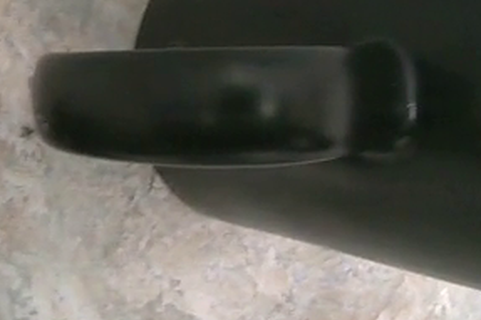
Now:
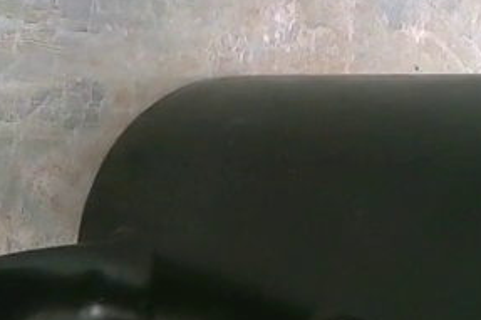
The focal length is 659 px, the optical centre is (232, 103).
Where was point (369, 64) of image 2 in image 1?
out of view
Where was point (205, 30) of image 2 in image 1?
out of view
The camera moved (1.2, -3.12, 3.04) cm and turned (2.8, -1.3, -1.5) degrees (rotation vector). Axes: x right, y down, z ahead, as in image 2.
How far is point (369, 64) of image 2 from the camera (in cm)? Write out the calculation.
Match in image 1: out of view, so can't triangulate
Depth by eye: about 19.7 cm
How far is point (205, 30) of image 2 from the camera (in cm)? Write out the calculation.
Match in image 1: out of view, so can't triangulate
Depth by eye: about 15.5 cm
